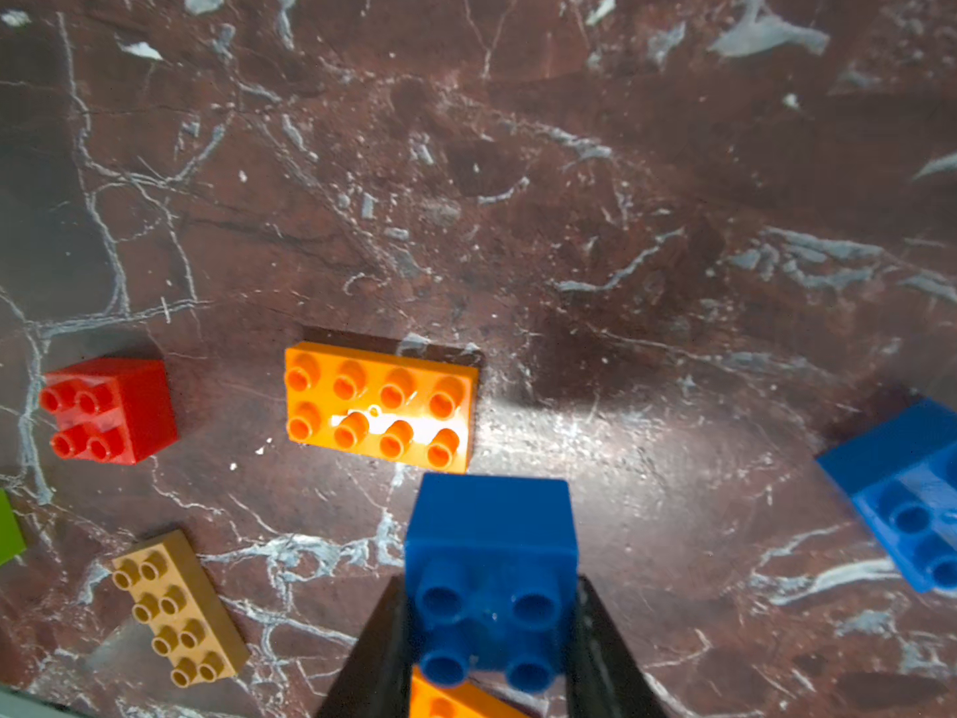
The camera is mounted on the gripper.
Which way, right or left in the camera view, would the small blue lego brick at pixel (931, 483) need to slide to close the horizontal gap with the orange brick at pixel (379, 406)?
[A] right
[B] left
B

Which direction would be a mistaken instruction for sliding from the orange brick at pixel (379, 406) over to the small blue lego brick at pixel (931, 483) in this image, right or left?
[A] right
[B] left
B

